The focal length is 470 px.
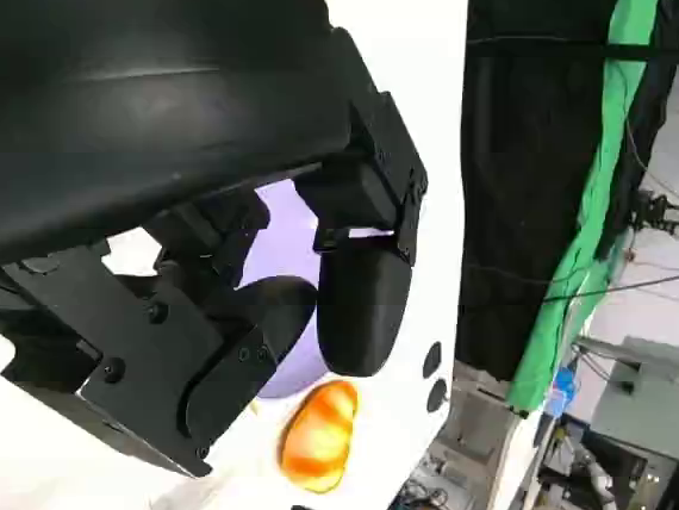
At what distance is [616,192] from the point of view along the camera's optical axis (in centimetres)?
103.1

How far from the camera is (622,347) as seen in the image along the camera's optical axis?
4.505ft

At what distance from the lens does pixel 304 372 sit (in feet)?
1.235

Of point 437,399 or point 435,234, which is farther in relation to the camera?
point 437,399

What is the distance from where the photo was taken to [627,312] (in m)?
1.850

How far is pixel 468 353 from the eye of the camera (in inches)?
41.62

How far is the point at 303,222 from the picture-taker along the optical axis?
35.5 centimetres

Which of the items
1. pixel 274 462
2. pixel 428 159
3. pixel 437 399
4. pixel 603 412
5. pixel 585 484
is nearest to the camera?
pixel 274 462

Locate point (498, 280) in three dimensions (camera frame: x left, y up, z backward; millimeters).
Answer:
(-331, -54, -964)

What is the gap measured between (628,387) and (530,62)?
40.02 inches

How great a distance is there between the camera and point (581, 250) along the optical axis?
900 mm

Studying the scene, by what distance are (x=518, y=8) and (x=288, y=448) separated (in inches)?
31.42

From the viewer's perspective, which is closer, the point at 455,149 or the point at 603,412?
the point at 455,149

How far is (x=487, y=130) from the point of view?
0.884m

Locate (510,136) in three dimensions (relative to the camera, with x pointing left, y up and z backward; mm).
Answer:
(-317, 221, -863)

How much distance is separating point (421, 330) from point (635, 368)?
110.1 centimetres

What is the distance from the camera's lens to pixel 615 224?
112.8cm

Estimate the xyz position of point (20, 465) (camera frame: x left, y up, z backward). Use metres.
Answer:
(0.155, -0.103, -0.229)

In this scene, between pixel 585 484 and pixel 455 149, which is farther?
pixel 585 484

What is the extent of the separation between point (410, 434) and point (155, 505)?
16.77 inches

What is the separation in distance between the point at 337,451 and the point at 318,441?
2.0 cm

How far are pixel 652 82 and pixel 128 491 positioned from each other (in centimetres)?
117.7

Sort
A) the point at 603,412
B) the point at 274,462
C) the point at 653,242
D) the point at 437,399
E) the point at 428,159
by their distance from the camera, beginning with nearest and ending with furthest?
the point at 274,462 < the point at 428,159 < the point at 437,399 < the point at 603,412 < the point at 653,242
